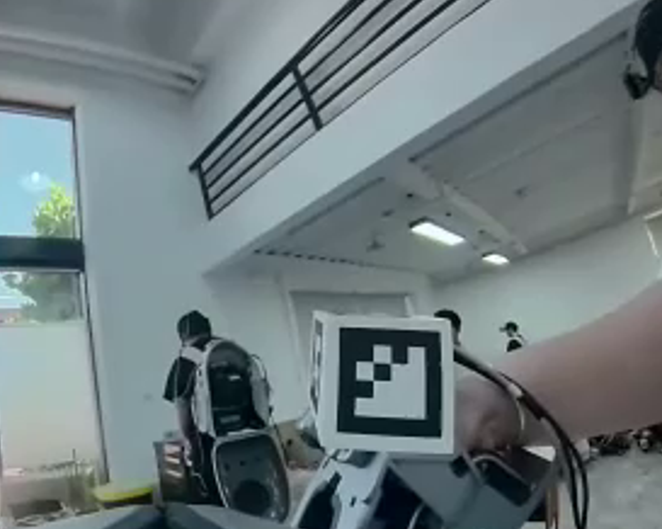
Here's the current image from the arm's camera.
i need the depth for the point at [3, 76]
3.156 m
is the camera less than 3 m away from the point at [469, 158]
No
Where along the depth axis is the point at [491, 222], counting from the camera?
5.972 m
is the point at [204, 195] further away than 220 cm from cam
Yes
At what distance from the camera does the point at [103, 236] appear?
3.684 m
